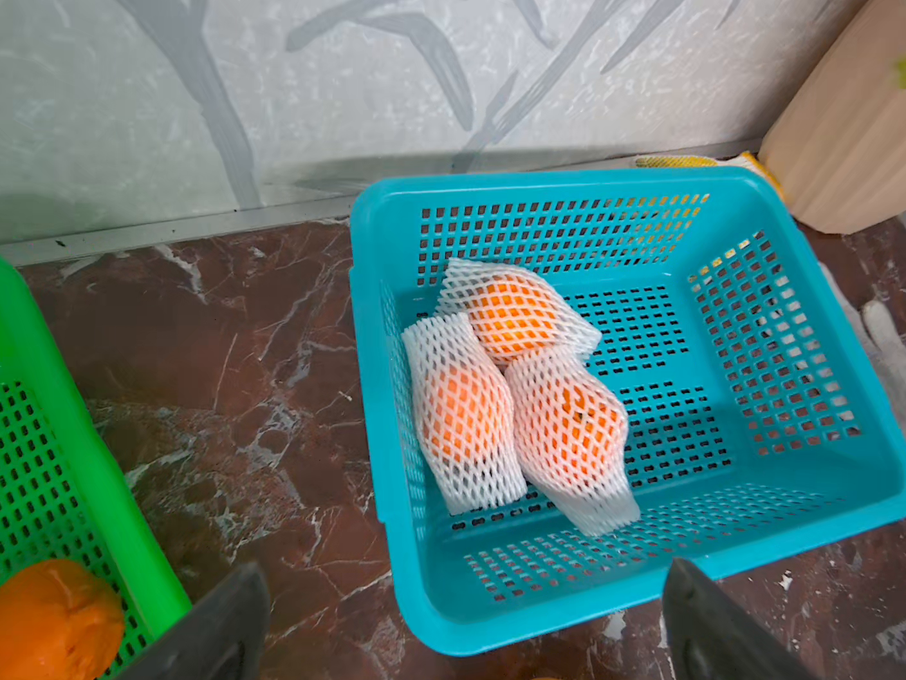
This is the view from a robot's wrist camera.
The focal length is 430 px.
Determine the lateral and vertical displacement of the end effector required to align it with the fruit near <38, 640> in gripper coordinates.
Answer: left: 20.4 cm, then down: 12.6 cm
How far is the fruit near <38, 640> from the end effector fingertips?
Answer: 24.7 cm
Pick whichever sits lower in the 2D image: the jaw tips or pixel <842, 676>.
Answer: pixel <842, 676>
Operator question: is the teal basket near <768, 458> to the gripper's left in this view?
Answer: no
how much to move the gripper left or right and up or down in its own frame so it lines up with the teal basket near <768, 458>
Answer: right: 25.6 cm, then down: 15.8 cm
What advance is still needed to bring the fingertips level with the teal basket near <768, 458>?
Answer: 21.8 cm
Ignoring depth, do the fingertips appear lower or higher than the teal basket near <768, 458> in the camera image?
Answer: lower
